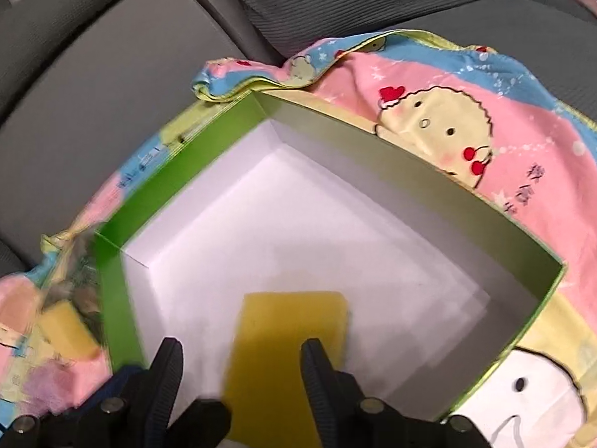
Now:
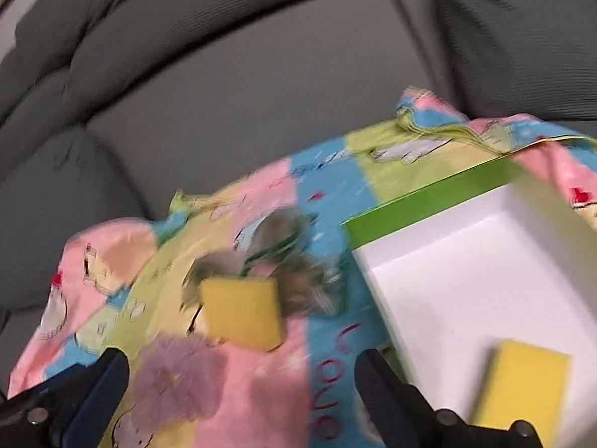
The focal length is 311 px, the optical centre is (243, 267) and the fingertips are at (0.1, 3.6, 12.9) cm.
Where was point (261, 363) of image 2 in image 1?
[93, 370]
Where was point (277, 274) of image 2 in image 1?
[72, 292]
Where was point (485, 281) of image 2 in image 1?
[256, 230]
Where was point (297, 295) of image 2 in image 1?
[93, 305]
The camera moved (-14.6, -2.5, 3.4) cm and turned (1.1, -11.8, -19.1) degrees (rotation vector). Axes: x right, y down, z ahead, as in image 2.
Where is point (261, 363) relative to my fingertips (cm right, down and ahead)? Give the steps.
Same point in image 1: (93, 370)
Lens distortion: too large to triangulate
Estimated depth: about 29.4 cm
Right of the camera: about 1.7 cm
Down from the camera: about 9.3 cm
From the fingertips = (right, down, depth) - fingertips = (1.7, 9.3, 29.4) - (0.1, 3.6, 12.9) = (1.6, 5.7, 16.5) cm
Between the fingers? no
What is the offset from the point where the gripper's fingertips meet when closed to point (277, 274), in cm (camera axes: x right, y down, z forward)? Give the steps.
Same point in image 1: (72, 292)
Lens distortion: too large to triangulate
Estimated depth: about 29.8 cm
Right of the camera = (x - centre x) * depth / focal length = (277 - 243) * 29.8 / 311 = 3.3 cm
Down from the camera = (y - centre y) * depth / focal length = (274 - 267) * 29.8 / 311 = 0.7 cm
From the fingertips = (right, down, depth) - fingertips = (3.3, 0.7, 29.8) - (0.1, 3.6, 12.9) = (3.2, -2.9, 16.9) cm
Between the fingers? no
